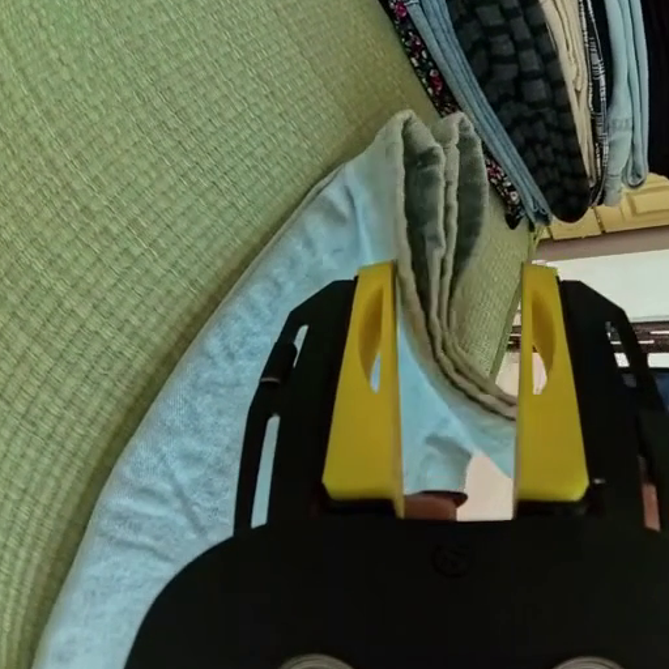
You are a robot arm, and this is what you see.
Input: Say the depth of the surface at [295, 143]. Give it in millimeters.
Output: ~265 mm
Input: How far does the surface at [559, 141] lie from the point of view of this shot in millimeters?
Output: ~317 mm
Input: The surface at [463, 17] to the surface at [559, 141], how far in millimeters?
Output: ~177 mm
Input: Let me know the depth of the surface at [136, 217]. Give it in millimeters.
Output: ~202 mm
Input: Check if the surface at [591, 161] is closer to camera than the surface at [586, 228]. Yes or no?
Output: yes
